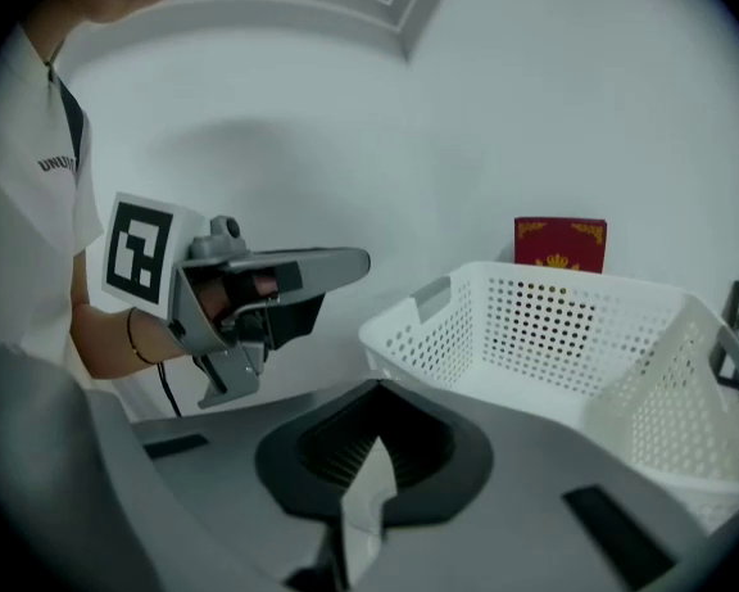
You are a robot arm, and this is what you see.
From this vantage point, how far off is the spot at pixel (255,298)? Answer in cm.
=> ~12.4 cm.
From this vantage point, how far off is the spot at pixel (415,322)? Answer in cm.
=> ~22.8 cm.
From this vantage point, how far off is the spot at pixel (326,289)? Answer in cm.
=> ~13.7 cm.
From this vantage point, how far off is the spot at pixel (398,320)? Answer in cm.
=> ~21.1 cm.
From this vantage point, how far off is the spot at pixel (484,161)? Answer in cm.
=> ~38.7 cm.
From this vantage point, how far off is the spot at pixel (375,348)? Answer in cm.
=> ~17.1 cm.
